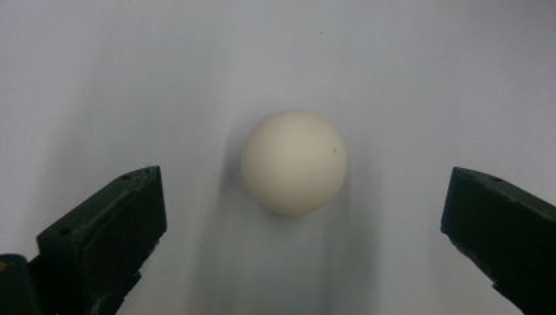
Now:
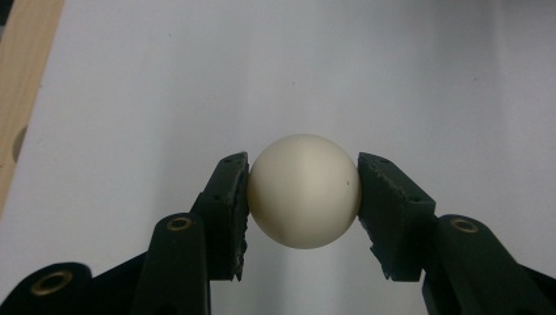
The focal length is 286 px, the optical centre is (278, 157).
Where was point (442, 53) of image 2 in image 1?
[533, 15]
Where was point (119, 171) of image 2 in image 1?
[11, 143]
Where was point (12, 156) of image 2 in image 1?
out of view
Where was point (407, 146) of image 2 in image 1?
[486, 143]
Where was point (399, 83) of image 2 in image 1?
[473, 51]
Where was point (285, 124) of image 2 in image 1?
[304, 92]
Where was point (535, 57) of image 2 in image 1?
out of view
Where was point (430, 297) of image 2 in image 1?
on the gripper
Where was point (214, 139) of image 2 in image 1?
[187, 105]
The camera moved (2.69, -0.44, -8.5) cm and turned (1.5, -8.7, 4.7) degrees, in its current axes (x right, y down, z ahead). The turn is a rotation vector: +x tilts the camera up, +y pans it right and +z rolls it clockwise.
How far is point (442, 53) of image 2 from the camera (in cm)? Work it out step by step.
Same point in image 1: (533, 15)
Lens distortion: small
Without the rotation = (533, 15) rotated by (-1.5, 8.7, -4.7) degrees = (604, -24)
Shift in x = 604 − 442 = 162 px
Pixels from centre = 604 − 278 = 326 px
Depth = (focal length × move right − pixels from centre × move ahead) / shift = (286 × 2.69 − 326 × (-8.5)) / 162 = (769.34 − (-2771)) / 162 = 3540.34 / 162 = 21.9 cm
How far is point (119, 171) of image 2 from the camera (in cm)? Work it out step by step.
Same point in image 1: (11, 143)
Lens distortion: small
Without the rotation = (11, 143) rotated by (-1.5, 8.7, -4.7) degrees = (83, 169)
Shift in x = 83 − 119 = -36 px
Pixels from centre = 83 − 278 = -195 px
Depth = (focal length × move right − pixels from centre × move ahead) / shift = (286 × 2.69 − (-195) × (-8.5)) / (-36) = (769.34 − 1657.5) / (-36) = -888.16 / (-36) = 24.7 cm
